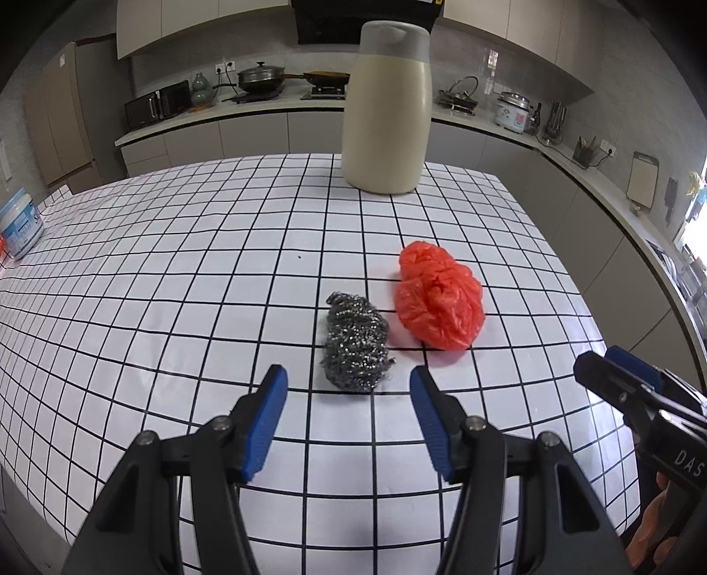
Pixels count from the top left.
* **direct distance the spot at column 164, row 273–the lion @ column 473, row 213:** not in this picture
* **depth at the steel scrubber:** 17.8 centimetres
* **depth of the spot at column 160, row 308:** 22.9 centimetres
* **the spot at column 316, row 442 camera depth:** 16.6 centimetres
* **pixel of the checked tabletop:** column 177, row 288
